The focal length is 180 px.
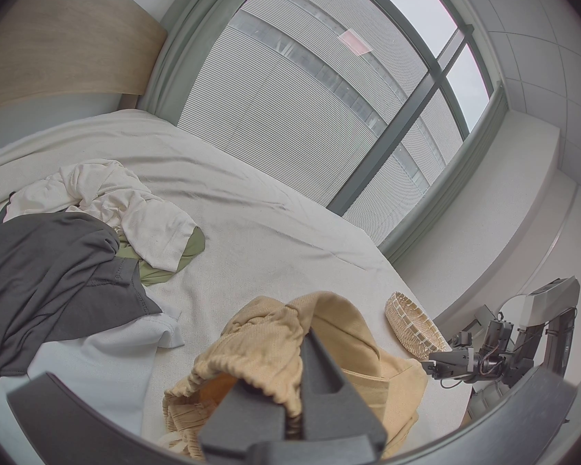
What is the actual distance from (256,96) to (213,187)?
80.7 cm

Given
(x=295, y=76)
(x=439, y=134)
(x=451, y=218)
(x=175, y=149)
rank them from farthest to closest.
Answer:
(x=451, y=218)
(x=439, y=134)
(x=295, y=76)
(x=175, y=149)

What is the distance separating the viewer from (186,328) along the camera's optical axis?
0.650ft

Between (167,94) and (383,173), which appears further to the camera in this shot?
(383,173)

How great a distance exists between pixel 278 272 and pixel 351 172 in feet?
4.18

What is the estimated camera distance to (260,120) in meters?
1.02

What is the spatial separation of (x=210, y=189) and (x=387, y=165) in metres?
1.38

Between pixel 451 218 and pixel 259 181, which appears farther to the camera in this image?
pixel 451 218

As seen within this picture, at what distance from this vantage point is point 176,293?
0.23 metres

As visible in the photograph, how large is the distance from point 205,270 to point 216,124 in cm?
104.2

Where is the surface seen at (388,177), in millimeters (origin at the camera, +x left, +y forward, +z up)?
(-835, 1366, 465)

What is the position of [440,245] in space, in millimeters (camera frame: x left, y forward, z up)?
(-1575, 1527, -131)

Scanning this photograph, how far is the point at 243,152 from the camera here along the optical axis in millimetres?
1101

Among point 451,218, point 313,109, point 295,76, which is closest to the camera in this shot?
point 295,76

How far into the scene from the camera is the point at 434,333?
49.8 centimetres

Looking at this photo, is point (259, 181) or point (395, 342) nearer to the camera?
point (395, 342)

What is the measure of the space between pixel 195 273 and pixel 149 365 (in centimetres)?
16.2

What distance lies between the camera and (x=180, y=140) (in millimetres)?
680

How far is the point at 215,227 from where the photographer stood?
0.39 m

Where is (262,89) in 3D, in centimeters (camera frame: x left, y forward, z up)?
(16.7, 90.8, 88.4)

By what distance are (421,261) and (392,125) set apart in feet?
4.56

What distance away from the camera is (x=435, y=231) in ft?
5.29

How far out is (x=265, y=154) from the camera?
1.15 metres
